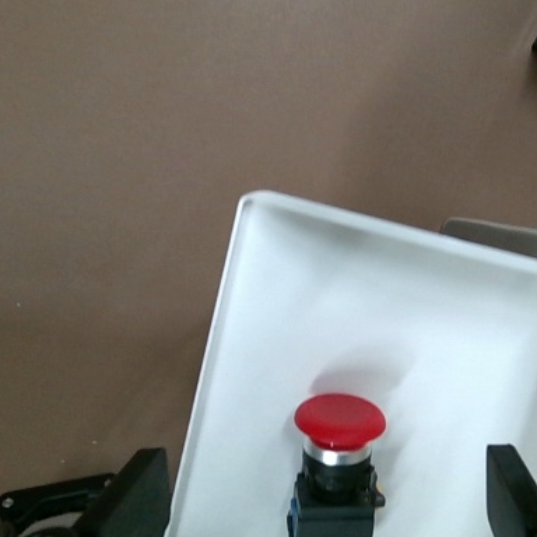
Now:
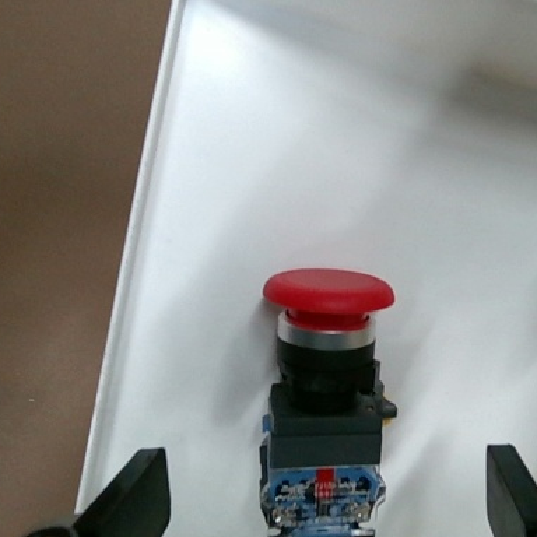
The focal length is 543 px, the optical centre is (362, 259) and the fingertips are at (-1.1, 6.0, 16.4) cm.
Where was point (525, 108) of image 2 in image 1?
[487, 278]
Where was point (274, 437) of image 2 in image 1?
[300, 520]
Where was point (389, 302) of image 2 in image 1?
[382, 430]
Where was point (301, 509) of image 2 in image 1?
out of view
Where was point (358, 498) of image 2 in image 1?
out of view
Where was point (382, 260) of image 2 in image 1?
[380, 388]
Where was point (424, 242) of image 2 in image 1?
[410, 374]
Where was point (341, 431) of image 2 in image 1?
[345, 517]
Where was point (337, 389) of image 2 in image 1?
[344, 489]
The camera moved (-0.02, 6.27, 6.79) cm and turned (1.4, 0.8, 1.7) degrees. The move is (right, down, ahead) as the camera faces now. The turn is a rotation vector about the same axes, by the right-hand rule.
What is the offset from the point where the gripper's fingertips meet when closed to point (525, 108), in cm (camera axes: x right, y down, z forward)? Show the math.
Match in image 1: (487, 278)
Lens distortion: small
Without the rotation = (487, 278) rotated by (-1.4, -0.8, -1.7) degrees = (480, 288)
Shift in y = 288 - 108 = 180 px
Pixels from centre = 288 - 259 = 29 px
Depth = (focal length * move down - pixels from centre * move ahead) / shift = (543 * 6.27 - 29 * 6.79) / 180 = (3404.61 - 196.91) / 180 = 3207.7 / 180 = 17.8 cm
Right of the camera = (x - centre x) * depth / focal length = (525 - 362) * 17.8 / 543 = 5.3 cm
Down from the camera = (y - centre y) * depth / focal length = (108 - 259) * 17.8 / 543 = -4.9 cm
From the fingertips = (right, down, depth) - fingertips = (5.3, -4.9, 17.8) - (-1.1, 6.0, 16.4) = (6.4, -10.9, 1.4) cm
Between the fingers? no
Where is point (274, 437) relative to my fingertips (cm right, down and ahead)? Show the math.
Match in image 1: (300, 520)
Lens distortion: small
Without the rotation = (300, 520) rotated by (-1.4, -0.8, -1.7) degrees = (300, 539)
Shift in y = 539 - 437 = 102 px
Pixels from centre = 539 - 259 = 280 px
Depth = (focal length * move down - pixels from centre * move ahead) / shift = (543 * 6.27 - 280 * 6.79) / 102 = (3404.61 - 1901.2) / 102 = 1503.41 / 102 = 14.7 cm
Right of the camera = (x - centre x) * depth / focal length = (274 - 362) * 14.7 / 543 = -2.4 cm
Down from the camera = (y - centre y) * depth / focal length = (437 - 259) * 14.7 / 543 = 4.8 cm
From the fingertips = (right, down, depth) - fingertips = (-2.4, 4.8, 14.7) - (-1.1, 6.0, 16.4) = (-1.3, -1.2, -1.7) cm
Between the fingers? maybe
